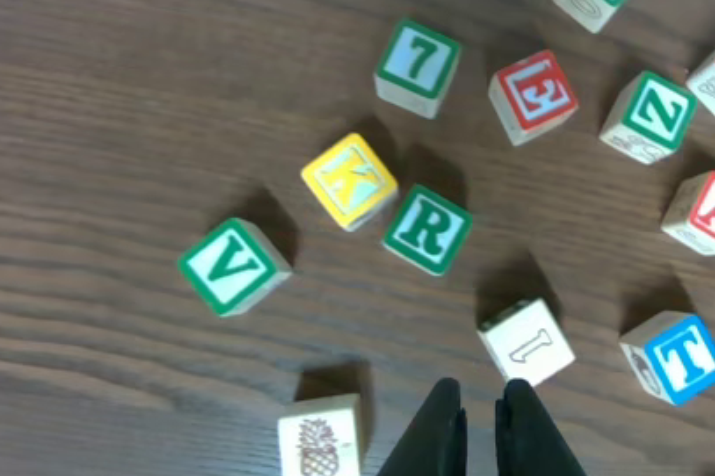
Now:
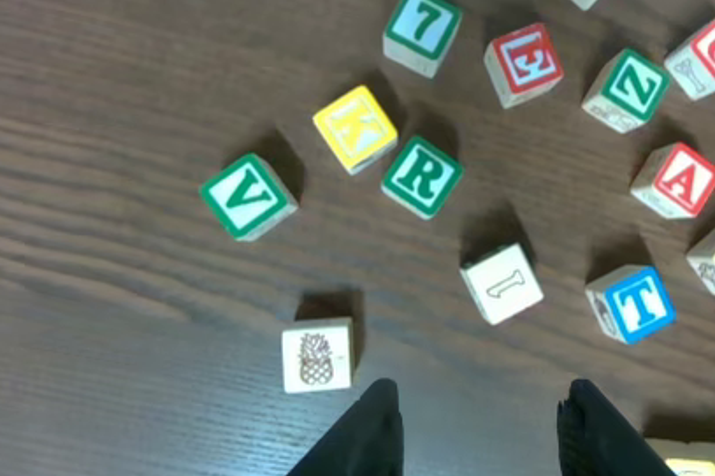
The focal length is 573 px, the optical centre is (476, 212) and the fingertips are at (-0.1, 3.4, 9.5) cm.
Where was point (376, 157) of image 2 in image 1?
[375, 211]
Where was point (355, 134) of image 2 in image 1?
[349, 188]
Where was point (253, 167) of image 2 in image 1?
[237, 233]
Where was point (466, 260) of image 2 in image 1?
[484, 320]
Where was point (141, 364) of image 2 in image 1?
[121, 463]
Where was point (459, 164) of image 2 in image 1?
[468, 212]
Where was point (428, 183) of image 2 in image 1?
[435, 237]
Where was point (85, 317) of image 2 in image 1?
[55, 413]
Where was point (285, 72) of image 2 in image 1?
[270, 124]
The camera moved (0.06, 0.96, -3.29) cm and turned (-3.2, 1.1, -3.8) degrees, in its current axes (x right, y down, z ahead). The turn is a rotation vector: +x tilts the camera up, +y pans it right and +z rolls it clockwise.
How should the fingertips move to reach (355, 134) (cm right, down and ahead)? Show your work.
In image 1: (349, 188)
Lens distortion: small
With the camera's turn undone = (349, 188) rotated by (3.2, -1.1, 3.8) degrees = (340, 147)
Disparity in x = 340 - 355 = -15 px
Pixels from centre = 340 - 476 = -136 px
Depth = (focal length * move right - pixels from centre * move ahead) / disparity = (573 * 0.06 - (-136) * (-3.29)) / (-15) = (34.38 - 447.44) / (-15) = -413.06 / (-15) = 27.5 cm
Right of the camera = (x - centre x) * depth / focal length = (355 - 476) * 27.5 / 573 = -5.8 cm
Down from the camera = (y - centre y) * depth / focal length = (134 - 212) * 27.5 / 573 = -3.7 cm
From the fingertips = (right, down, depth) - fingertips = (-5.8, -3.7, 27.5) - (-0.1, 3.4, 9.5) = (-5.7, -7.1, 18.0) cm
Is that point where the fingertips would close? no
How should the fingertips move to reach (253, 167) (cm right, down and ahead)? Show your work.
In image 1: (237, 233)
Lens distortion: small
With the camera's turn undone = (237, 233) rotated by (3.2, -1.1, 3.8) degrees = (224, 185)
Disparity in x = 224 - 253 = -29 px
Pixels from centre = 224 - 476 = -252 px
Depth = (focal length * move right - pixels from centre * move ahead) / disparity = (573 * 0.06 - (-252) * (-3.29)) / (-29) = (34.38 - 829.08) / (-29) = -794.7 / (-29) = 27.4 cm
Right of the camera = (x - centre x) * depth / focal length = (253 - 476) * 27.4 / 573 = -10.7 cm
Down from the camera = (y - centre y) * depth / focal length = (167 - 212) * 27.4 / 573 = -2.2 cm
From the fingertips = (right, down, depth) - fingertips = (-10.7, -2.2, 27.4) - (-0.1, 3.4, 9.5) = (-10.6, -5.6, 17.9) cm
Is that point where the fingertips would close? no
